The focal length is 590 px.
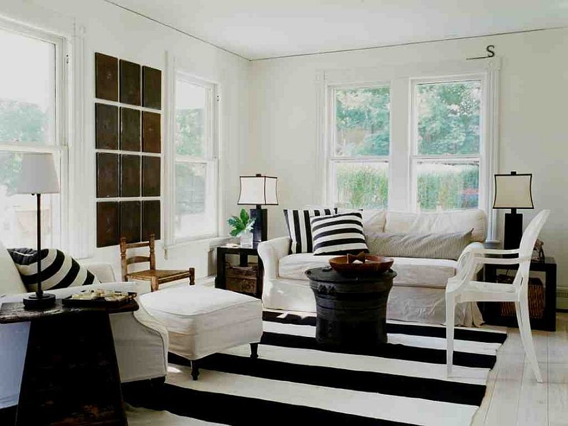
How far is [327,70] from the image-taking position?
6.03m

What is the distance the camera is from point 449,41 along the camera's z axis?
18.1 feet

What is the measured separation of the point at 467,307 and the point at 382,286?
1026 millimetres

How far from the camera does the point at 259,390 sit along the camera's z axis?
3.12 meters

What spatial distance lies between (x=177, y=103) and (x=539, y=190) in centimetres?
334

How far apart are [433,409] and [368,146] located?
3.47 meters

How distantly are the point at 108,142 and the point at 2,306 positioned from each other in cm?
215

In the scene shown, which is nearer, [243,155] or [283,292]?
[283,292]

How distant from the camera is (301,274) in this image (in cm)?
495

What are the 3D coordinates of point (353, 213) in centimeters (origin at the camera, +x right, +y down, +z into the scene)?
(63, 0, 537)

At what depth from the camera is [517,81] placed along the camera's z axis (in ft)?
17.4

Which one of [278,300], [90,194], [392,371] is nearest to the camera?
[392,371]

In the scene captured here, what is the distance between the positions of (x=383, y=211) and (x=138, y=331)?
324 centimetres

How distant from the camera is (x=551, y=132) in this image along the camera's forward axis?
17.1 ft

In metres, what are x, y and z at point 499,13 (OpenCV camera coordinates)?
(1.73, -1.60, 4.75)

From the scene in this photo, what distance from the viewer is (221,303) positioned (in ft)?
11.3

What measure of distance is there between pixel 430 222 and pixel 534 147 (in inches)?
45.2

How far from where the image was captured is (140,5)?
4.56m

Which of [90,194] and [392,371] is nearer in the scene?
[392,371]

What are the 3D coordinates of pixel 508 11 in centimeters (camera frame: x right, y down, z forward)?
(179, -160, 470)

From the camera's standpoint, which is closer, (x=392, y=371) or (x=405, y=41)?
(x=392, y=371)

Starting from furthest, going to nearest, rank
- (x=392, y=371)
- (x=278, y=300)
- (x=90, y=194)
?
(x=278, y=300), (x=90, y=194), (x=392, y=371)

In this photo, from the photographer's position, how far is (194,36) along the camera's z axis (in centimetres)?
546
